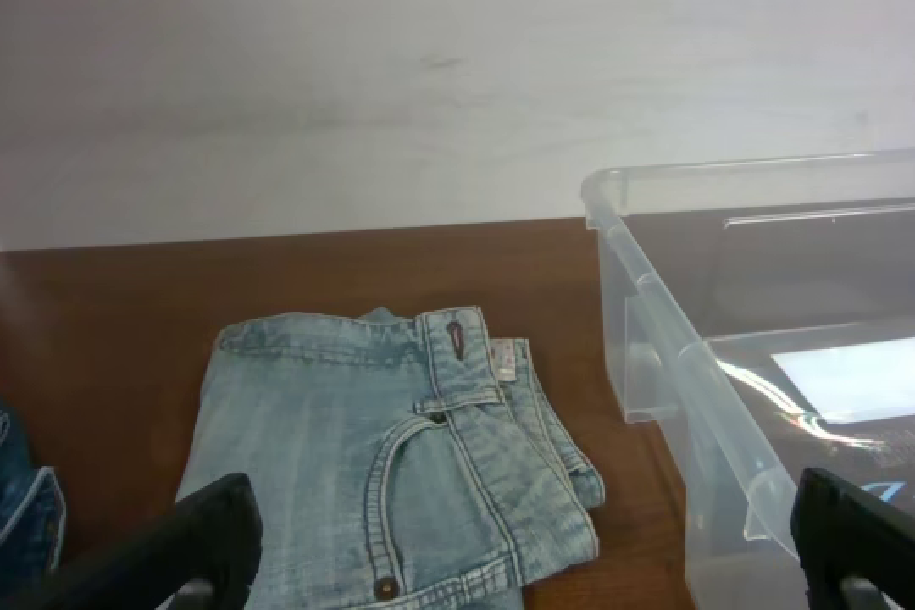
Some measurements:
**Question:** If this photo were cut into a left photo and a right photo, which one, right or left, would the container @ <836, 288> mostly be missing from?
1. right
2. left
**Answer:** 2

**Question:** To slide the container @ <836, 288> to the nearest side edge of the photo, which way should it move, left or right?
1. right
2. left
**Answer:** 1

